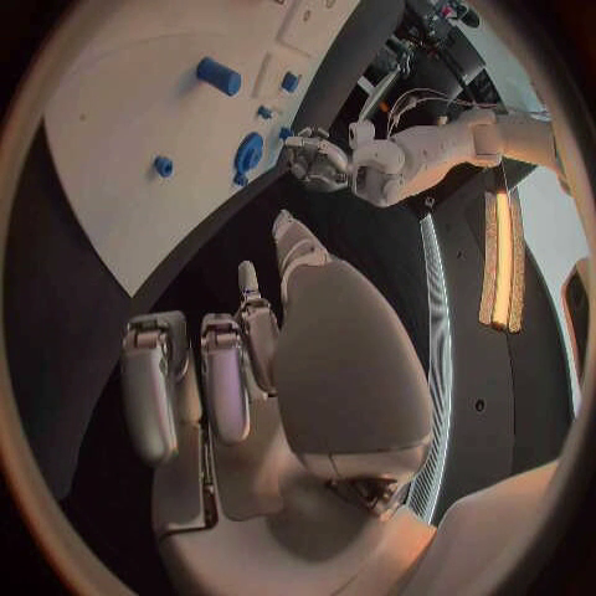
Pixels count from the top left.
Tell me by how much the spot at column 200, row 194 is farther from the camera than the spot at column 188, row 154.
=> Around 2.7in
I want to know how far the spot at column 258, row 140 is from the spot at column 203, row 195.
=> Around 4.5in
What's the z-distance of the spot at column 203, row 195 from the camera?
=> Around 8.3in
